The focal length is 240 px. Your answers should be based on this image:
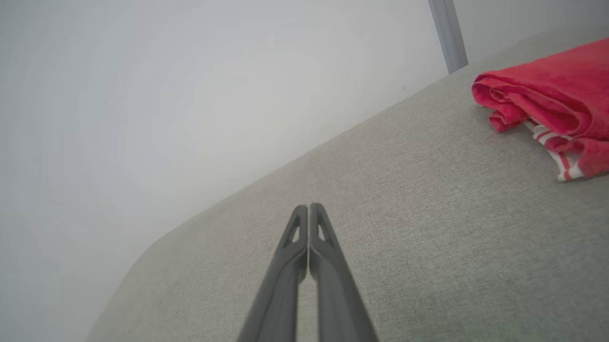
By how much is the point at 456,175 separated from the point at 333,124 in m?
0.45

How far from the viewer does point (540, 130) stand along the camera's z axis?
206 mm

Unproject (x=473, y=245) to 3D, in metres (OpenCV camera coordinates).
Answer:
(0.132, 0.059, 0.180)

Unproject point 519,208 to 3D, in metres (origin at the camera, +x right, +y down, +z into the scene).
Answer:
(0.167, 0.030, 0.177)

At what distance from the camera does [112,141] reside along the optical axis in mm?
606

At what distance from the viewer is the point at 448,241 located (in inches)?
7.58

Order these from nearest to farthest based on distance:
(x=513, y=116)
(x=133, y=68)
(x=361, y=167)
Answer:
1. (x=513, y=116)
2. (x=361, y=167)
3. (x=133, y=68)

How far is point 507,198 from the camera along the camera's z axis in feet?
0.62

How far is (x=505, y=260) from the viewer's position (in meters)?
0.16

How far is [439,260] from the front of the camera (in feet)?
0.61

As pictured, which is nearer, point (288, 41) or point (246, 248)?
point (246, 248)

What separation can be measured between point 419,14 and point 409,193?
0.51m

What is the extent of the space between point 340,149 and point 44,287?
95.9cm

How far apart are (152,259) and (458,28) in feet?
3.03

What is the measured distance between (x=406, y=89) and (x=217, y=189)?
0.59 metres

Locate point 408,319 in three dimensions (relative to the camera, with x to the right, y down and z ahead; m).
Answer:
(0.078, 0.112, 0.173)

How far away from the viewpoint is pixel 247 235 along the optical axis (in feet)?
1.21

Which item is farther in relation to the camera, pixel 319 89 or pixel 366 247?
pixel 319 89

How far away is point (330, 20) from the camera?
1.759ft

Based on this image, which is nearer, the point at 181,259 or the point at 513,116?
the point at 513,116

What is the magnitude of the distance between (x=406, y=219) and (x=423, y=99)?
0.24 m

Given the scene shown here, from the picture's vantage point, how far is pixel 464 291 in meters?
0.17

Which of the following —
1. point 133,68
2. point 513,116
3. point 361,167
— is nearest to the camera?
point 513,116
